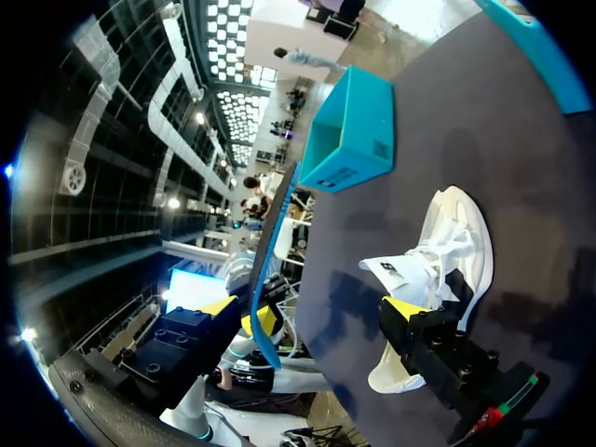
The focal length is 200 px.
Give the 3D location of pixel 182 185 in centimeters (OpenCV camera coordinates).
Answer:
(-477.8, -161.0, 604.5)

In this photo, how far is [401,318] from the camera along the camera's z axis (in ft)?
0.265

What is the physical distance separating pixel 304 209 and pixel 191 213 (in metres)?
6.307

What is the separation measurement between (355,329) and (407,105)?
0.579 metres

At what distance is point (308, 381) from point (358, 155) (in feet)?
5.607

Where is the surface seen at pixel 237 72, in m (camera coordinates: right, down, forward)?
(-2.583, -5.521, 4.889)

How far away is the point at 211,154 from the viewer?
7.163m

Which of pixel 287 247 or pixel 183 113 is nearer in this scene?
pixel 287 247

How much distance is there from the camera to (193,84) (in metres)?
4.436

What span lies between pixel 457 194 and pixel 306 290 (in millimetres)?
770

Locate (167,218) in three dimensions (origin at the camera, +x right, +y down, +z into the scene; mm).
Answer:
(-5075, -375, 5540)

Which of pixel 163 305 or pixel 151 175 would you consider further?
pixel 163 305

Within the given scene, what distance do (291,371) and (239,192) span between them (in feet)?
23.684

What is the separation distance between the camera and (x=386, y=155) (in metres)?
0.412

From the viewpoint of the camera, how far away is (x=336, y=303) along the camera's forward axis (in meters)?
0.572

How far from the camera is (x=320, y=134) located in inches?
29.37

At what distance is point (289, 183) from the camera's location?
5.76 inches

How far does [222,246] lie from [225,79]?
6.504 meters

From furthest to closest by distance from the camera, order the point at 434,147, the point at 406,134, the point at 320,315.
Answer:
the point at 320,315 → the point at 406,134 → the point at 434,147

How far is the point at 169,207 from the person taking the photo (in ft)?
18.211

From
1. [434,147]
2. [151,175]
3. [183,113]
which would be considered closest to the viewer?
[434,147]

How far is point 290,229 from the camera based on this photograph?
2.009m

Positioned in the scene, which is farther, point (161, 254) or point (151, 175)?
point (161, 254)
